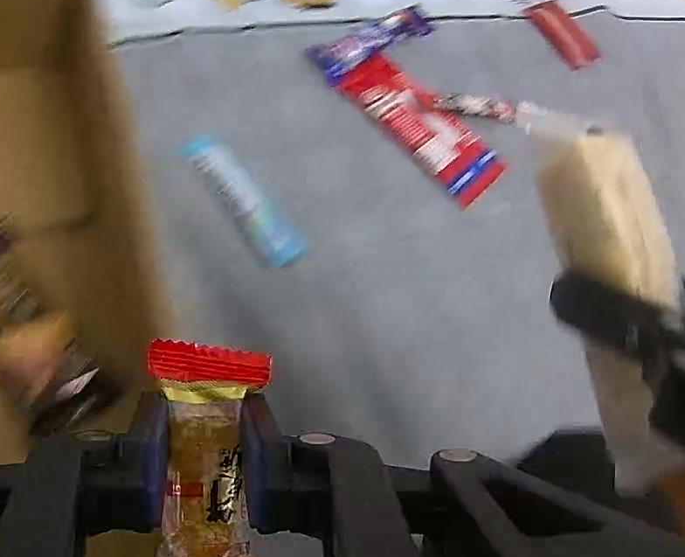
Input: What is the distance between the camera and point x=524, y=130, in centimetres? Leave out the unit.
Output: 52.7
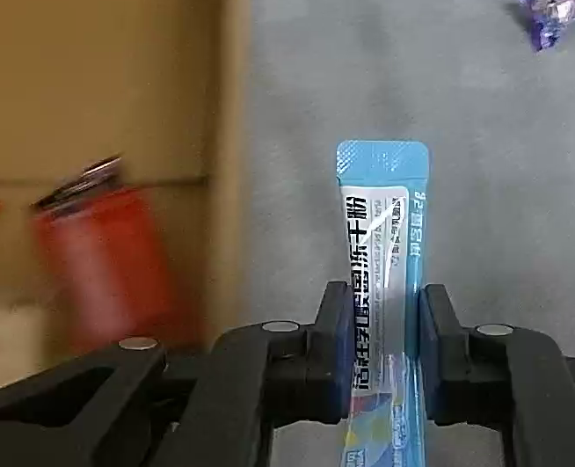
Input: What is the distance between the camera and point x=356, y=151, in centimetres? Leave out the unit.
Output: 16.0
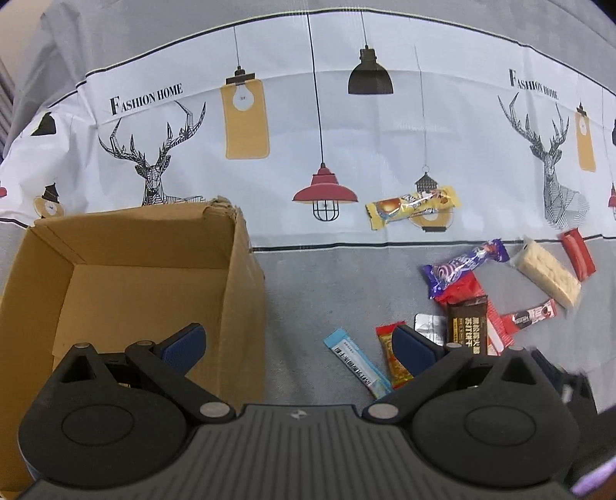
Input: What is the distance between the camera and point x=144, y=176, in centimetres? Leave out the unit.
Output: 38.0
